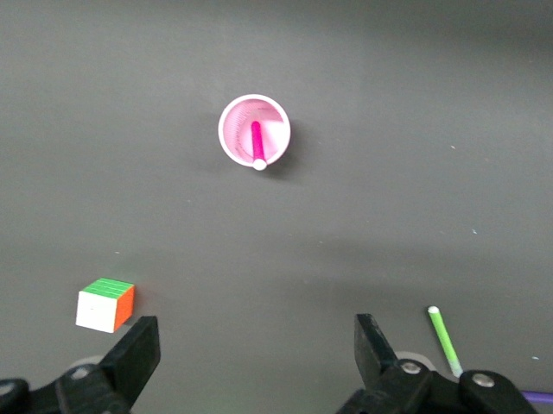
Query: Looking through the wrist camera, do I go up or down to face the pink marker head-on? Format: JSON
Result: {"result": "up"}
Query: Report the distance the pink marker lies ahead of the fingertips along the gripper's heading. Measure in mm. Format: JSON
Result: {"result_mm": 260}
